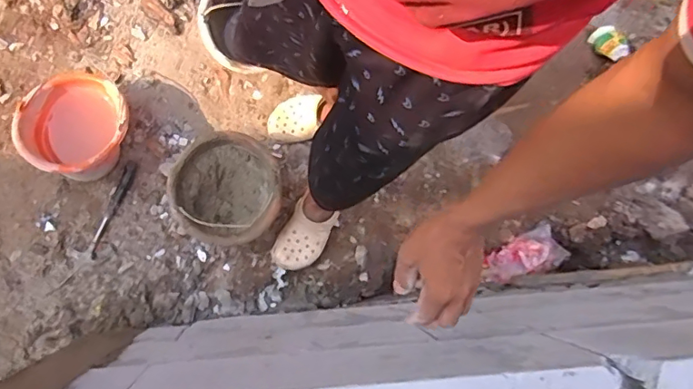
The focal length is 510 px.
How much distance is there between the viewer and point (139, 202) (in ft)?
3.87

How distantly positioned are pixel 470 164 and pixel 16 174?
3.761 feet

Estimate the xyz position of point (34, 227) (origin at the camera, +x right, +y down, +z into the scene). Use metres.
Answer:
(-0.735, 0.079, 1.090)

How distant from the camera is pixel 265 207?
1106mm

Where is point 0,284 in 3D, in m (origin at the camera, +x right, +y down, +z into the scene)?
(-0.772, 0.203, 1.021)

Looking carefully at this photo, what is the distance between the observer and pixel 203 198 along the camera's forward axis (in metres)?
1.13

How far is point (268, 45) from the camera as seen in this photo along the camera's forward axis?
80.9cm

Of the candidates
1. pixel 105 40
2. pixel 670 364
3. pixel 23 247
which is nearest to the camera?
pixel 670 364

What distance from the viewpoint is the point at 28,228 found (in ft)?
3.56

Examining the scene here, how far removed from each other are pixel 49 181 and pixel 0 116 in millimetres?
216

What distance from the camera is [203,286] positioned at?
1.18 metres

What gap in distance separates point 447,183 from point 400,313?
0.43m

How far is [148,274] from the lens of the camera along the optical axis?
3.759 ft

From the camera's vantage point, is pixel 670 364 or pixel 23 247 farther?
pixel 23 247

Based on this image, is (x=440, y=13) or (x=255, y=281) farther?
(x=255, y=281)

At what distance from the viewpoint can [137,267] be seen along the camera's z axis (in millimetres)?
1142

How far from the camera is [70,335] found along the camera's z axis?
3.382 ft

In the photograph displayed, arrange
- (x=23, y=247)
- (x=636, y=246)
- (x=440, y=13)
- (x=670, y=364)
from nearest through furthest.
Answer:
(x=440, y=13) < (x=670, y=364) < (x=23, y=247) < (x=636, y=246)

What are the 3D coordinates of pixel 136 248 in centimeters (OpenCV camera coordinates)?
(-50.7, 13.2, 115.4)

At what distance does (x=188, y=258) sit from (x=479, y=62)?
897mm

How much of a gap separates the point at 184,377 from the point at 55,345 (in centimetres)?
54.6

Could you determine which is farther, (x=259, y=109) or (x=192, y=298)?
(x=259, y=109)

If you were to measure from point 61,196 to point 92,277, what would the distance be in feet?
0.71
